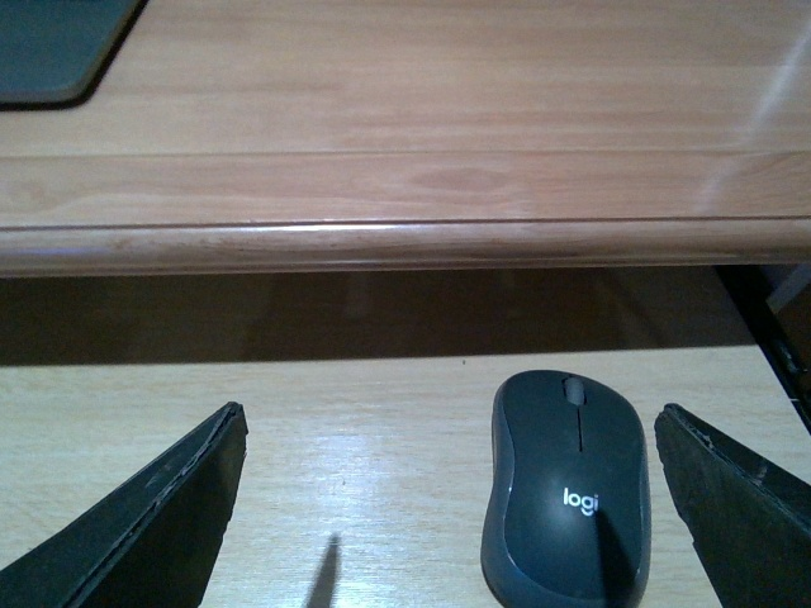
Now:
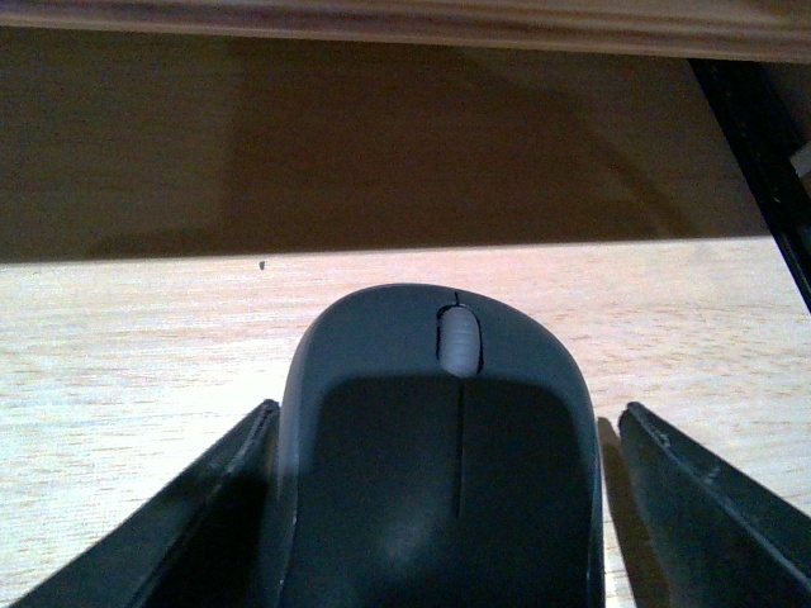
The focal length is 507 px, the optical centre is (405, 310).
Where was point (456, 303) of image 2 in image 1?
[571, 376]
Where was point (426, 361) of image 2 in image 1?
[560, 398]
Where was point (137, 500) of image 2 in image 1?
[418, 473]
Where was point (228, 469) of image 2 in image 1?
on the gripper
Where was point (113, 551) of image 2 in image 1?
on the gripper
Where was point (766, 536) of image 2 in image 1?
on the gripper
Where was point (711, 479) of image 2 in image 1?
on the gripper
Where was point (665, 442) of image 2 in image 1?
on the gripper
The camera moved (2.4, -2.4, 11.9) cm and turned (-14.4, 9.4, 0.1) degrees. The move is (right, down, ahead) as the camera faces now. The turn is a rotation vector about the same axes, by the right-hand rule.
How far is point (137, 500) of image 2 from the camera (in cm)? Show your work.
Same point in image 1: (418, 473)
Lens distortion: small
Without the rotation = (418, 473) rotated by (14.4, -9.4, -0.1) degrees = (335, 341)
Shift in x = 335 − 137 = 198 px
Pixels from centre = 335 − 405 = -70 px
Depth = (focal length × move right − pixels from centre × move ahead) / shift = (507 × 2.4 − (-70) × 11.9) / 198 = (1216.8 − (-833)) / 198 = 2049.8 / 198 = 10.4 cm
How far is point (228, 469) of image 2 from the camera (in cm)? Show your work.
Same point in image 1: it moves with the camera, so can't triangulate
Depth ≈ 7.8 cm
